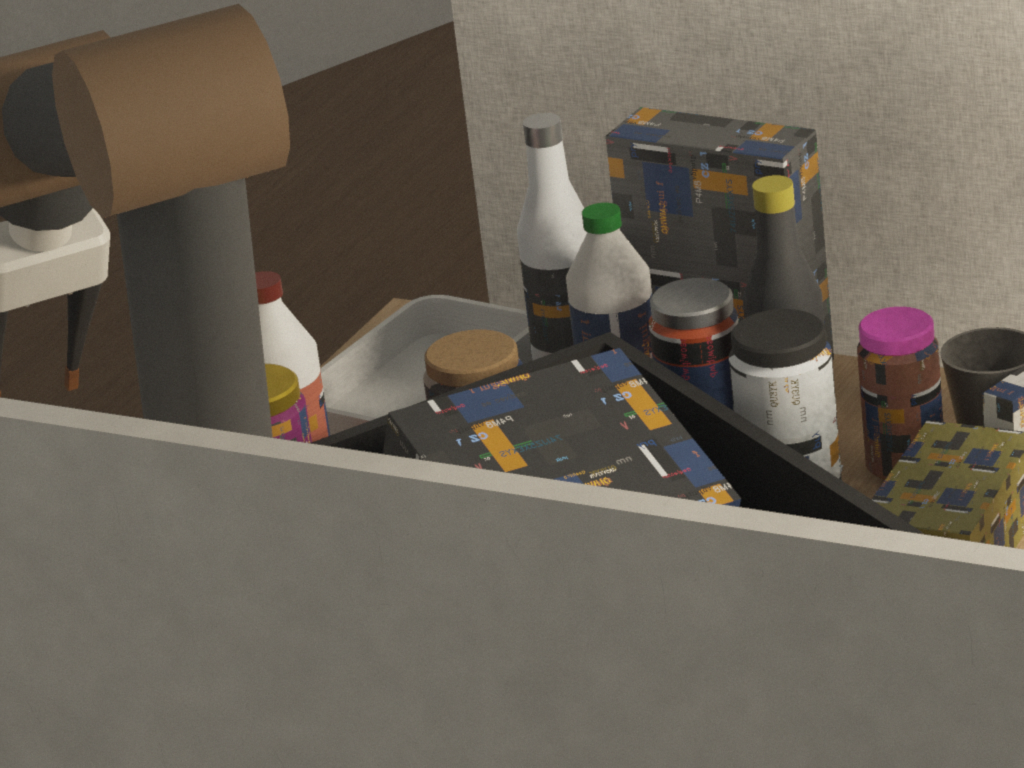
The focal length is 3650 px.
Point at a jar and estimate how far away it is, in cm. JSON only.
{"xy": [896, 382], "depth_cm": 271.9}
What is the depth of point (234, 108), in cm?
210.1
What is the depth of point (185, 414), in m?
2.220
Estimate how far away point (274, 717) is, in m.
2.131
